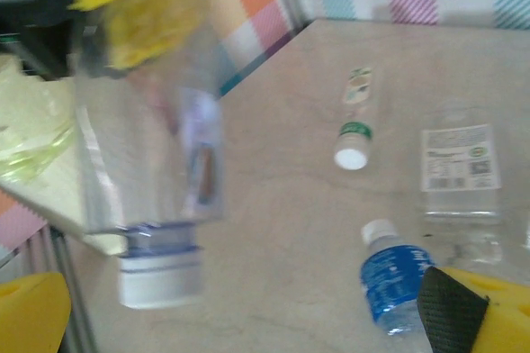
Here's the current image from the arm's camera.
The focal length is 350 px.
Q: From fingertips to the white label @ [459, 156], what's the distance?
A: Looks like 32.7 centimeters.
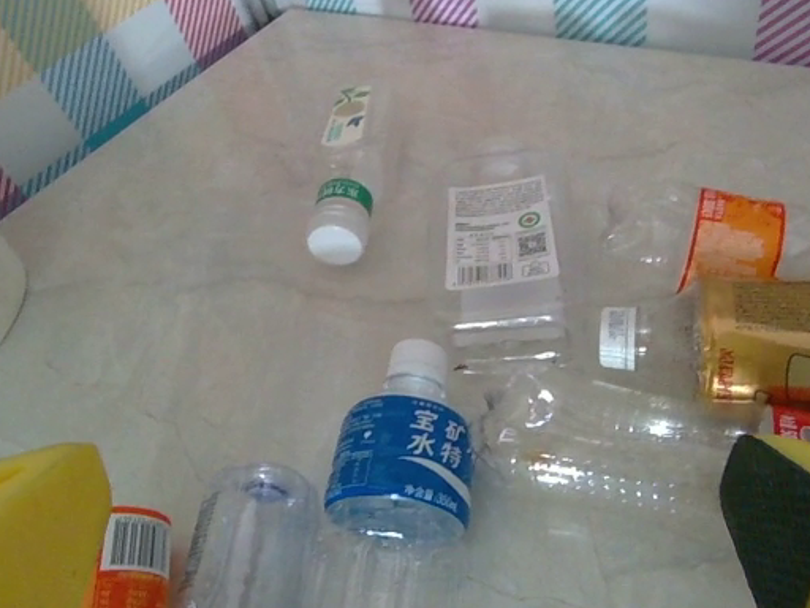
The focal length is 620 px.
Q: From fingertips to the white-labelled bottle @ [355, 148], what's the distance?
A: Looks like 36.6 centimeters.
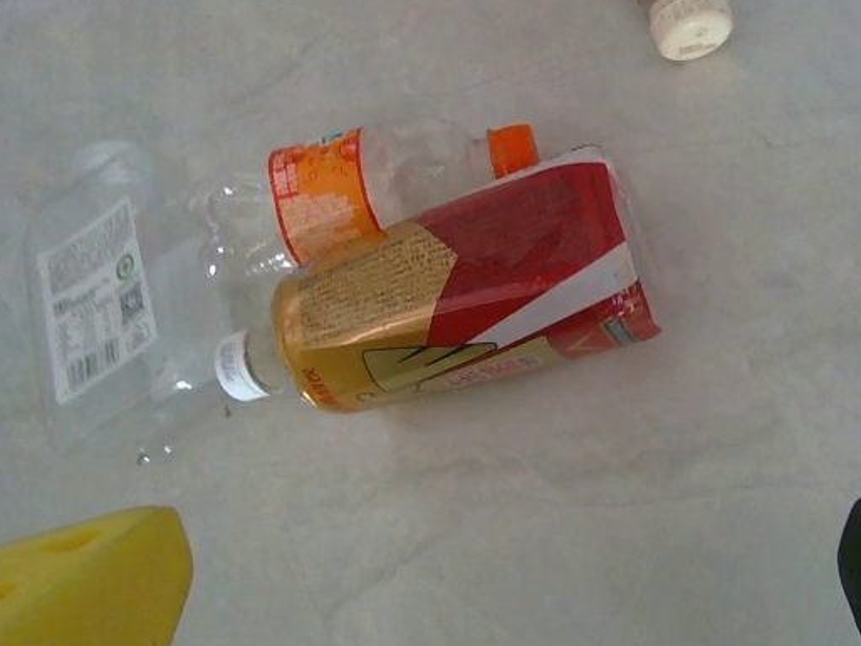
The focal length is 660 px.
Q: From fingertips to the white label @ [96, 294], what's the distance?
A: Looks like 29.0 centimeters.
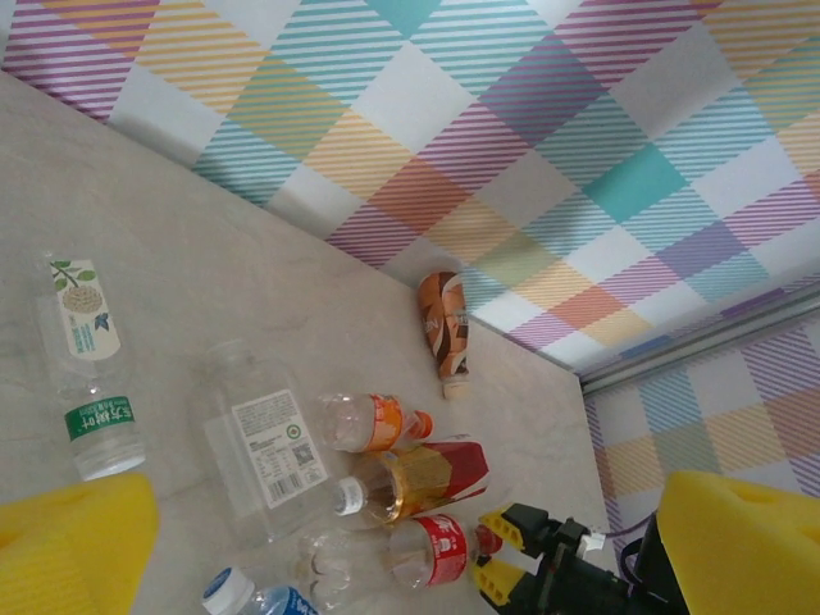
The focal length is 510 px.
Q: From fingertips to the green label, what's the distance?
A: Looks like 32.0 centimeters.
